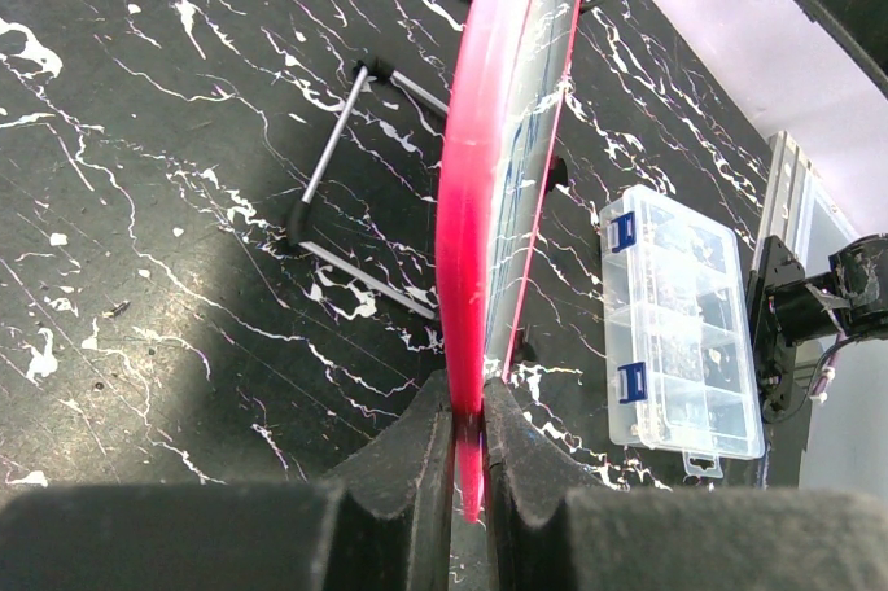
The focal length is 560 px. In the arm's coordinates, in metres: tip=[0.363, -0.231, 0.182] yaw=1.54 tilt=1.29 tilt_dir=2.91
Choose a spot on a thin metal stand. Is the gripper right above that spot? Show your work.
Thin metal stand: at (373, 68)
Spot straight below the gripper: (282, 445)
Gap right in the image: about 0.028 m
Gap up in the image: about 0.244 m
Image right, in the arm's axes = (cos(yaw), sin(yaw)) = (cos(1.54), sin(1.54)) = (0.031, 1.000)
Image up, in the arm's axes = (-sin(yaw), cos(yaw)) = (-1.000, 0.031)
Move = gap right * image right + gap up * image up = 0.028 * (0.031, 1.000) + 0.244 * (-1.000, 0.031) = (-0.243, 0.036) m
Goal = tip + move = (0.363, -0.231) + (-0.243, 0.036) = (0.120, -0.195) m
Distance to move = sqrt((-0.243)^2 + 0.036^2) = 0.246 m
Lined up (within 0.02 m)? 0.246 >= 0.02, so no
